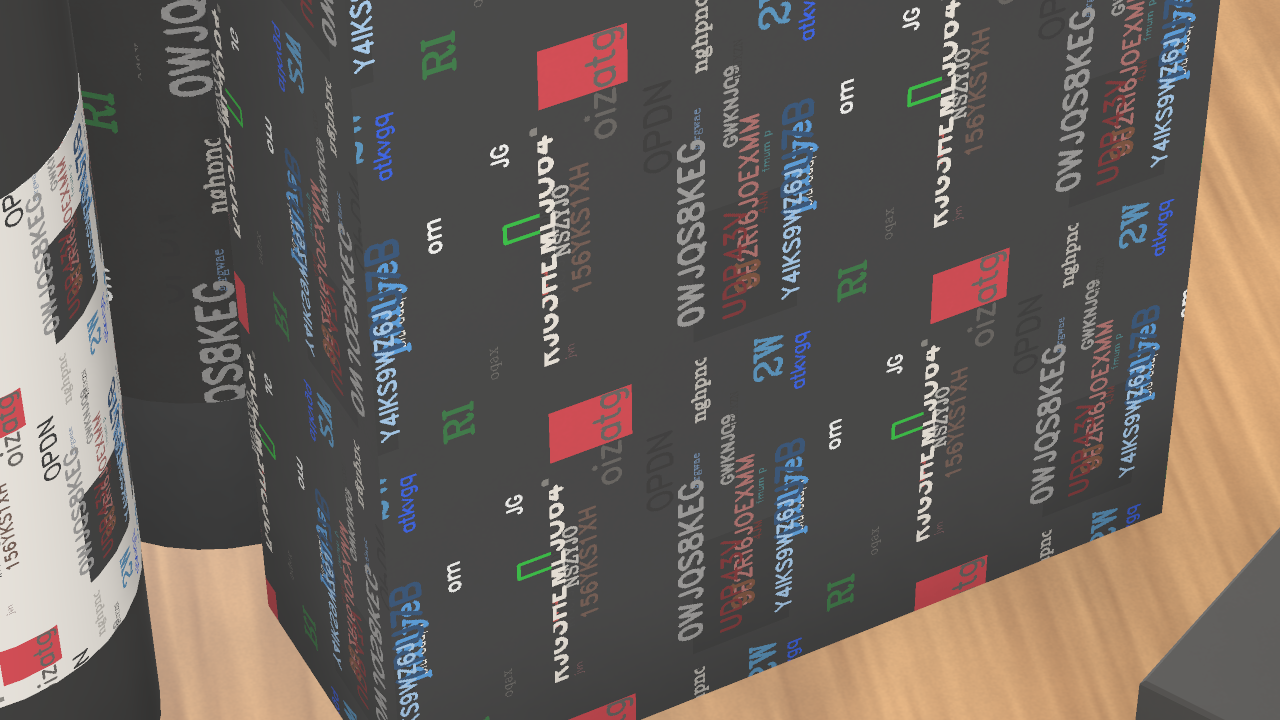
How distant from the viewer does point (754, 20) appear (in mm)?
635

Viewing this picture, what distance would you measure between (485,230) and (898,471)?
0.412ft

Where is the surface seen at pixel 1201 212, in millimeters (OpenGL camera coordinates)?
(126, 33, -848)

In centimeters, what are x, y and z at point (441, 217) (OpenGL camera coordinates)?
(-3.3, 2.4, -62.7)

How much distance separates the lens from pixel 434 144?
24.29 inches

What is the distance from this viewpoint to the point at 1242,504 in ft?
2.549

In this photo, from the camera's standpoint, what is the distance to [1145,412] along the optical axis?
0.751 metres

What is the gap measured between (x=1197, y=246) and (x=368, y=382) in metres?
0.260

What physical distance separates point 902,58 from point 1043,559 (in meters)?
0.145

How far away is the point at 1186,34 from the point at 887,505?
109mm

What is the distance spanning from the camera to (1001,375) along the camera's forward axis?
723 mm

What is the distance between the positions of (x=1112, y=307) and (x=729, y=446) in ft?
0.276

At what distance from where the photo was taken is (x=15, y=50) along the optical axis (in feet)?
1.982

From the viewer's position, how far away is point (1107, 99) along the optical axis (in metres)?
0.690

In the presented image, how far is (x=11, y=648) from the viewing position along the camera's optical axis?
0.674 metres

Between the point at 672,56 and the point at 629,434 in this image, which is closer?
the point at 672,56

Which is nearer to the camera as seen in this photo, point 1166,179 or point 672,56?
point 672,56

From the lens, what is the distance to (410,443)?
656 mm

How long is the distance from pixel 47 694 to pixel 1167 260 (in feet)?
0.744

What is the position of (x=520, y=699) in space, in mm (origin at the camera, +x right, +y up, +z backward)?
(-22, -64, -711)

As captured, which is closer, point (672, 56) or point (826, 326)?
point (672, 56)
